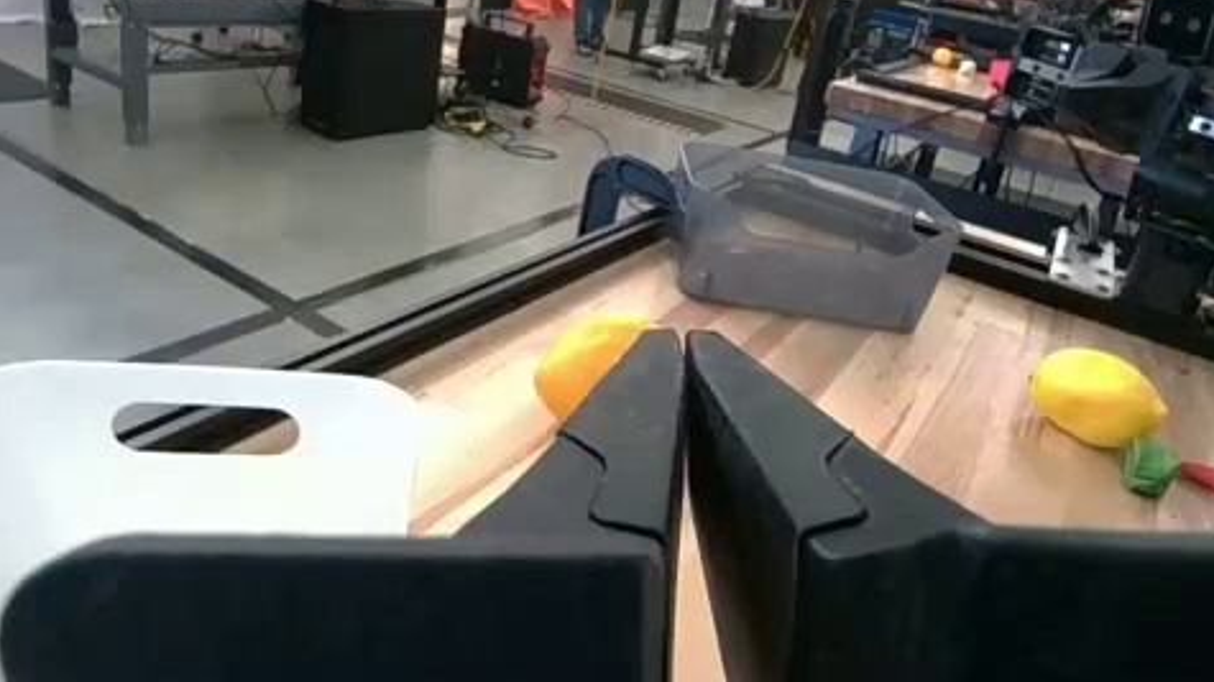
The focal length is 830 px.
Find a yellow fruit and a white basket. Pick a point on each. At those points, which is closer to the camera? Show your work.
Yellow fruit: pixel (1100, 402), depth ≈ 47.1 cm
White basket: pixel (3, 478), depth ≈ 25.4 cm
Depths: 25.4 < 47.1
Closer: white basket
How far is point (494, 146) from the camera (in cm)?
395.1
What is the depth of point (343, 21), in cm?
354.1
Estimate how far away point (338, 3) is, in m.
3.665
